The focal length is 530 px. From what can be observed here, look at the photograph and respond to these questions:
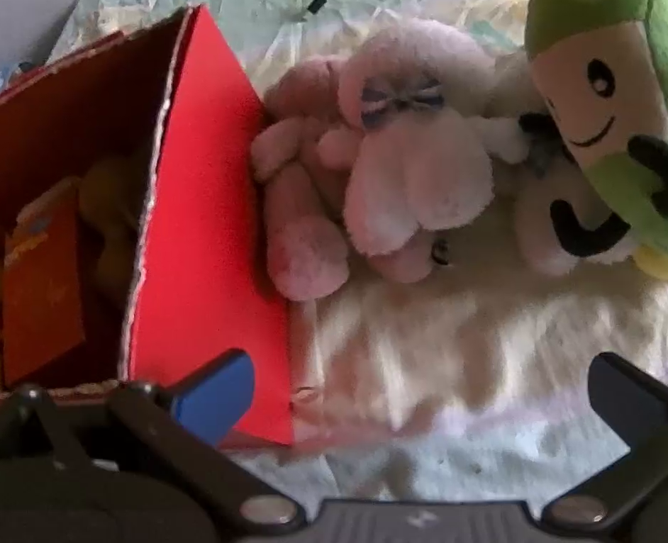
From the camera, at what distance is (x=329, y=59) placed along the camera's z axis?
0.294m

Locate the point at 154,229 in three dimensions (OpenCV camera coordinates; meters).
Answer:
(-0.066, -0.014, 0.186)

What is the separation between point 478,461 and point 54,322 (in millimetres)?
253

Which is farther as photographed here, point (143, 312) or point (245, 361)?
point (143, 312)

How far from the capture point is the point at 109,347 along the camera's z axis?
293 mm

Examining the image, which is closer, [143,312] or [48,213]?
[143,312]

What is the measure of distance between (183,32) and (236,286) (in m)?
0.122

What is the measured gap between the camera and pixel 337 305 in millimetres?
287

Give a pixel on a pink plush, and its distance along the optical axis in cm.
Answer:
(409,168), 22.4 cm

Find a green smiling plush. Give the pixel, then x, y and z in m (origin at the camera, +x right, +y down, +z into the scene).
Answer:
(643,125), at (0.104, -0.049, 0.152)

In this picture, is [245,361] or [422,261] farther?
[422,261]

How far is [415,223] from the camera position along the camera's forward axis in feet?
0.743

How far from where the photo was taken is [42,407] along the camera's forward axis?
86 mm

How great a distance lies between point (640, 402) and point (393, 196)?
0.148 metres

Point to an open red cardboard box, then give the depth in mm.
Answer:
[196, 196], 219 mm

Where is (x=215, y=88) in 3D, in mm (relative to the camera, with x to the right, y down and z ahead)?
(-61, -88, 247)

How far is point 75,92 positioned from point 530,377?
0.302 metres

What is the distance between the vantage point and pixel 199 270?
213mm

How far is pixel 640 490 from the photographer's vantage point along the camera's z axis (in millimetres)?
59

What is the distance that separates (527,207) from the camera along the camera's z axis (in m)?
0.239
